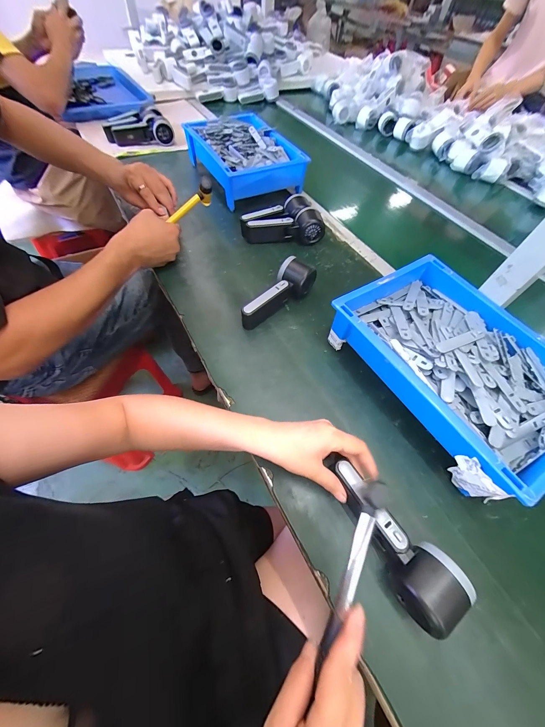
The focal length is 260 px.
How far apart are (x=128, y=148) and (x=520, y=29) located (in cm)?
150.8

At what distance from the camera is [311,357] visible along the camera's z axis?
43.1cm

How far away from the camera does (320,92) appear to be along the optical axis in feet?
3.65

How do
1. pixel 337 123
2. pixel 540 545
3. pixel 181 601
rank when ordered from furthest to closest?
pixel 337 123 > pixel 540 545 > pixel 181 601

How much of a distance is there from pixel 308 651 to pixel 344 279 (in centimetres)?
53.7

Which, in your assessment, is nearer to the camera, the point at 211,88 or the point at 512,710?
the point at 512,710

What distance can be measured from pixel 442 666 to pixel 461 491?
0.17 meters

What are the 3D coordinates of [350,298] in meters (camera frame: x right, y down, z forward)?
(0.115, -0.095, 0.386)

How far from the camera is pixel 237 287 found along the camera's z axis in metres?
0.51

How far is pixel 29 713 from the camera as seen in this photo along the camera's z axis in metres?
0.13

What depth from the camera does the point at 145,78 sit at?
1.05m

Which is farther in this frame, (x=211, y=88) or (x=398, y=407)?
(x=211, y=88)

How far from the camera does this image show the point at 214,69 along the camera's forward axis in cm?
97.2

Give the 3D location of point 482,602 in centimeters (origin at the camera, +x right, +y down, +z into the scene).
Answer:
(22.2, 25.3, 27.8)

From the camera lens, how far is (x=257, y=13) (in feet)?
3.69

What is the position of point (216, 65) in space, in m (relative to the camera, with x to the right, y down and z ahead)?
(-0.211, -1.115, 0.985)

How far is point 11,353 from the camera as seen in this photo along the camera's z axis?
13.48 inches

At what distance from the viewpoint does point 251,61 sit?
1006 mm

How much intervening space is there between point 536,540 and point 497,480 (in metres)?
0.12

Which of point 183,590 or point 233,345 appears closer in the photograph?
point 183,590

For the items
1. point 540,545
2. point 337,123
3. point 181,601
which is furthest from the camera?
point 337,123

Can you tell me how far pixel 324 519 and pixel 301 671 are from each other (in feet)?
0.42

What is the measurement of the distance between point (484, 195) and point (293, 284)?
0.86m
